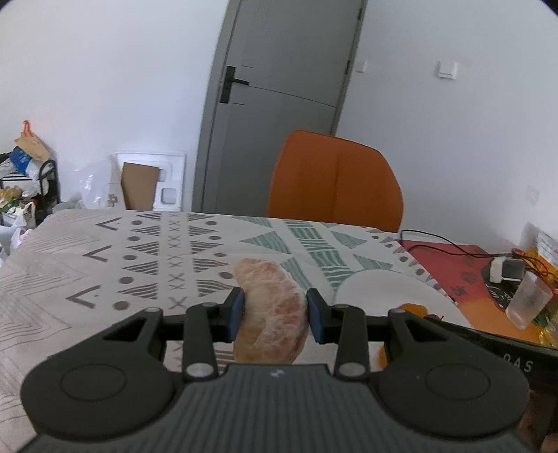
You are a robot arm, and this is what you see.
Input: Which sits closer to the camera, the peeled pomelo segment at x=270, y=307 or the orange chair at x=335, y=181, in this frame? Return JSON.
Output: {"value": "peeled pomelo segment"}
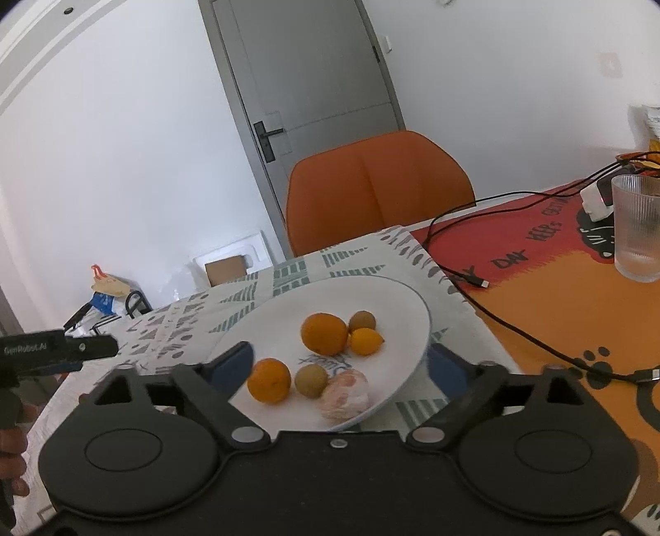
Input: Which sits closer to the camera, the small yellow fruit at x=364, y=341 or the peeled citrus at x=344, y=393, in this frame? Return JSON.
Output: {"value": "peeled citrus"}
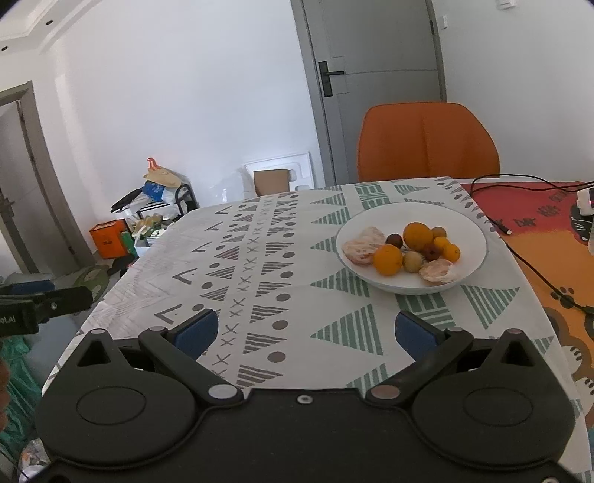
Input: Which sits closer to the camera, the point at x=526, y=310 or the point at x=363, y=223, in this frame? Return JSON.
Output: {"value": "point at x=526, y=310"}
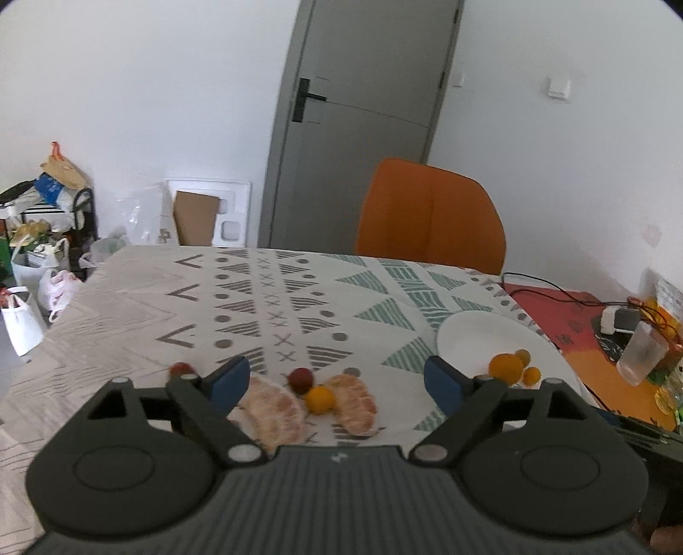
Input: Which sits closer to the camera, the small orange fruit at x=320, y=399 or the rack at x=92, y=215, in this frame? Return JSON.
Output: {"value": "small orange fruit"}
